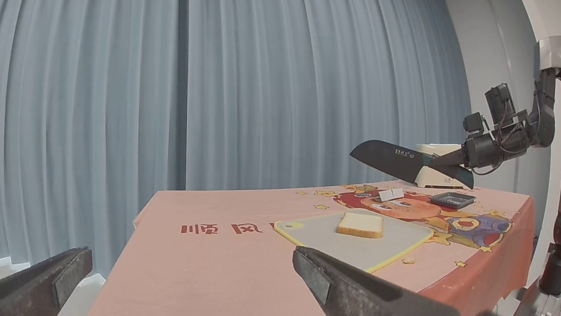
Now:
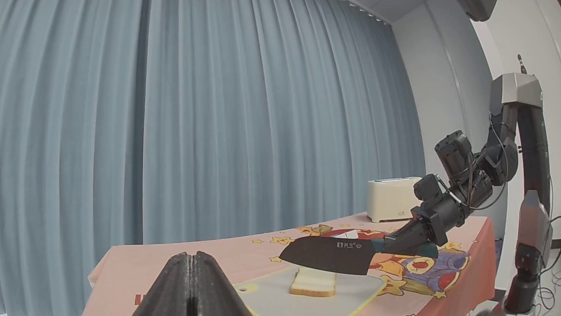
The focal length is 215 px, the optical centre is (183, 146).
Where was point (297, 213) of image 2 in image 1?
[341, 173]
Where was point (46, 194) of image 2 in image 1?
[93, 150]
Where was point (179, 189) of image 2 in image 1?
[222, 144]
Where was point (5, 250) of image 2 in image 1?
[53, 204]
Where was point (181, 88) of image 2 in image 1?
[224, 44]
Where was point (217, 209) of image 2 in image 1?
[260, 166]
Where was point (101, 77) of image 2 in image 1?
[144, 35]
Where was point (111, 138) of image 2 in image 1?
[155, 95]
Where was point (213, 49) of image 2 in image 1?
[256, 5]
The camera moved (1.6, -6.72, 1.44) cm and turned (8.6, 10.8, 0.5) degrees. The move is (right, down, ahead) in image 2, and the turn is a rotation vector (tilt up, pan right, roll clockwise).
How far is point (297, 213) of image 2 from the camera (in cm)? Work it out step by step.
Same point in image 1: (341, 173)
Lens distortion: too large to triangulate
Estimated depth ≈ 129.1 cm
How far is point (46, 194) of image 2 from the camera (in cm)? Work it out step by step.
Same point in image 1: (93, 150)
Lens distortion: too large to triangulate
Estimated depth ≈ 104.3 cm
